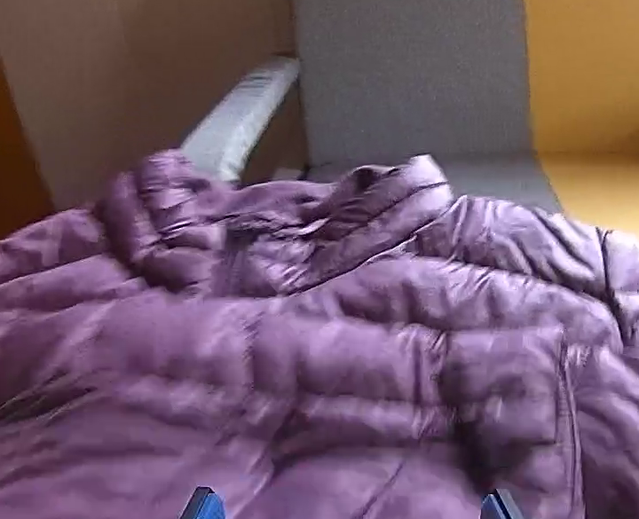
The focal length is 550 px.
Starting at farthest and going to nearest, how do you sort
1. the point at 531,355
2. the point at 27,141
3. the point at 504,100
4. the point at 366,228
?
the point at 27,141 > the point at 504,100 > the point at 366,228 > the point at 531,355

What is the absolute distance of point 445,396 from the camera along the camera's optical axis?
5.96 inches

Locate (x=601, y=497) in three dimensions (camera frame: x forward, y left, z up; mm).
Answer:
(122, -75, -60)

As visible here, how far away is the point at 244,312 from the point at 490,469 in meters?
0.104

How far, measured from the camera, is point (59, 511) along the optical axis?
12.2 centimetres

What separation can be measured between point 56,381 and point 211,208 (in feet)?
0.408

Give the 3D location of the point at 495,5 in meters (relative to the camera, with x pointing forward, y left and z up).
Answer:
(0.811, -0.276, 0.431)

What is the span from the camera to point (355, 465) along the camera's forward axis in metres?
0.135

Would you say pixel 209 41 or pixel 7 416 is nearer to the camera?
pixel 7 416

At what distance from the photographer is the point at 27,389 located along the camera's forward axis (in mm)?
171

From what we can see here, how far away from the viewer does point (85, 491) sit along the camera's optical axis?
0.130m

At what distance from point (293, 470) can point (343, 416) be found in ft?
0.071

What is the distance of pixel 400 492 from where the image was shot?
0.124m

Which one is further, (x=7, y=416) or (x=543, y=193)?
(x=543, y=193)

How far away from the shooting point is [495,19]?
0.820 metres

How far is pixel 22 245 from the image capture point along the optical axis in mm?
282

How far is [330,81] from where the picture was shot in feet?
3.013

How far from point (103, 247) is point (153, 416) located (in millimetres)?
128

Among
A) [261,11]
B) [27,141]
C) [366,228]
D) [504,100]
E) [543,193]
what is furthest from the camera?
[27,141]

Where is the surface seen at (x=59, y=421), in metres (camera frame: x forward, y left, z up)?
(0.156, 0.083, -0.048)

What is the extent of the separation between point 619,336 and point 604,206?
1.927ft

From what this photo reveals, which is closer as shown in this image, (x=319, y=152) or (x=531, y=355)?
(x=531, y=355)

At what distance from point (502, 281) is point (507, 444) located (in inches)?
3.70
